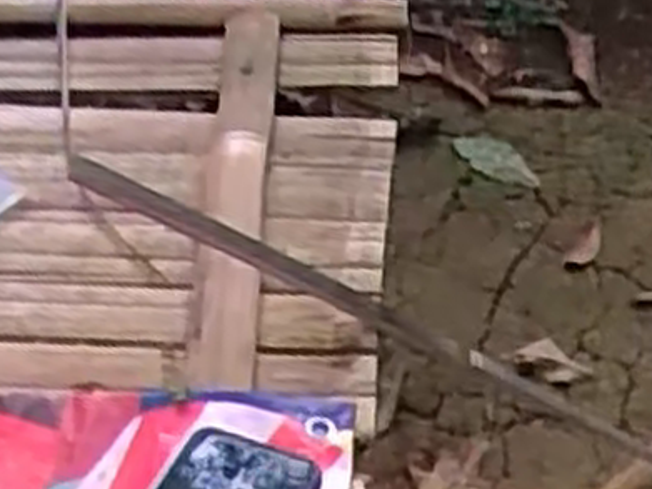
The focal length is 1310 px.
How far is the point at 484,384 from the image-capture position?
4.339 feet

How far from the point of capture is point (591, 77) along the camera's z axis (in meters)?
1.675

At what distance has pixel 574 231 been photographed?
4.854 feet

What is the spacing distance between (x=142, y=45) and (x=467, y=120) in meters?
0.706

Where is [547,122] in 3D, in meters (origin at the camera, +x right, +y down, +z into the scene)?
(0.277, -0.152, 1.613)

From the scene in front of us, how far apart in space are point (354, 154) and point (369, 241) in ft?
0.288

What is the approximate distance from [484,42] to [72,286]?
102.8 cm

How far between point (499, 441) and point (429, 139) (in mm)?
442

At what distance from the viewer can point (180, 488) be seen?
0.692m

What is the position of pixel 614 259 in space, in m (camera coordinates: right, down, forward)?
(0.321, 0.017, 1.438)

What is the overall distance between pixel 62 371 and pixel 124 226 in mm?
115

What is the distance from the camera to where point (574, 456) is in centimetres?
126.0

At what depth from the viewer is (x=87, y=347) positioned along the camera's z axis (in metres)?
0.785

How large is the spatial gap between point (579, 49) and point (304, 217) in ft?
3.077

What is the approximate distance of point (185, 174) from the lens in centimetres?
88.4

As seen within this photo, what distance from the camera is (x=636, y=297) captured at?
1.399 m

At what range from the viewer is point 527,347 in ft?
4.411

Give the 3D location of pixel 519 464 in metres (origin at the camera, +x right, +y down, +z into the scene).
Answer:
(0.188, 0.212, 1.261)
